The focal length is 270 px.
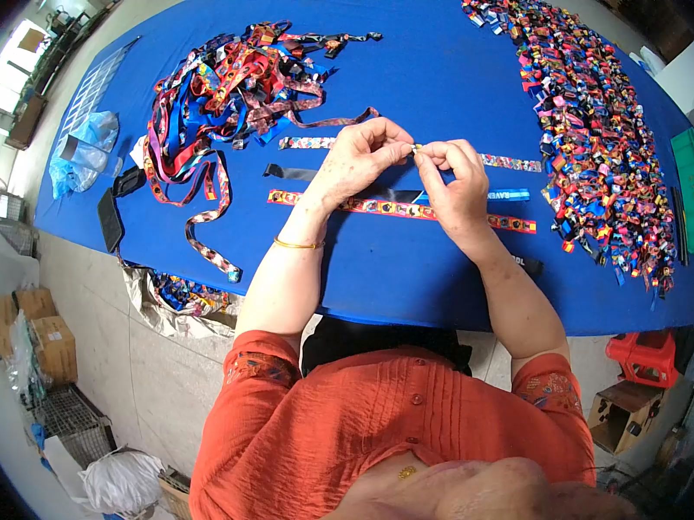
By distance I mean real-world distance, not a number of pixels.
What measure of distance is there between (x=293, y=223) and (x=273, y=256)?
0.051 m

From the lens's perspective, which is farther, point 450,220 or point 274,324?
point 274,324

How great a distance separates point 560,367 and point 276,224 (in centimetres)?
47.4

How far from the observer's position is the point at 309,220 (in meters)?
0.316

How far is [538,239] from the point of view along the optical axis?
1.176 ft

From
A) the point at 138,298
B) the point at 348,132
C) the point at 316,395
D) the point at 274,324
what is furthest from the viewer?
the point at 138,298

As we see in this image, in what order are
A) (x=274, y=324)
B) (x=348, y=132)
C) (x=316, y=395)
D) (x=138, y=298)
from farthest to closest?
(x=138, y=298) → (x=274, y=324) → (x=348, y=132) → (x=316, y=395)

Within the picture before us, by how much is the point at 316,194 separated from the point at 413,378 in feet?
0.818

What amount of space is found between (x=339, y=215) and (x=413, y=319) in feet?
0.655

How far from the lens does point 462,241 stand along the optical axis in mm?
305

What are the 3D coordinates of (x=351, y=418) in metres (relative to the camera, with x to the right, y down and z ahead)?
(0.004, 0.155, 0.227)

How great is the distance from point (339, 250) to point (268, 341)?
0.541 ft

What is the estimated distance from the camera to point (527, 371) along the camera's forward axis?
285 millimetres

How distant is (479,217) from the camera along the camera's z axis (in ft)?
0.937

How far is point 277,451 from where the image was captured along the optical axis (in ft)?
0.606

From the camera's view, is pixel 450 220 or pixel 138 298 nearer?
pixel 450 220

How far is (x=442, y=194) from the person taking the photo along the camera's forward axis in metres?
0.294

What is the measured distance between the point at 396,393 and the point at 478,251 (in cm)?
19.6

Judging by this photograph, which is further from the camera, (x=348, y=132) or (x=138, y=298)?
(x=138, y=298)

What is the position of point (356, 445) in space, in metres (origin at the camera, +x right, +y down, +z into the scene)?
(0.008, 0.175, 0.206)

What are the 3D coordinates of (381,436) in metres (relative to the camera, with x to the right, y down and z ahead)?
(0.034, 0.176, 0.222)

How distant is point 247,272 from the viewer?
1.355ft

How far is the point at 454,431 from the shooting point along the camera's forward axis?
0.211 meters
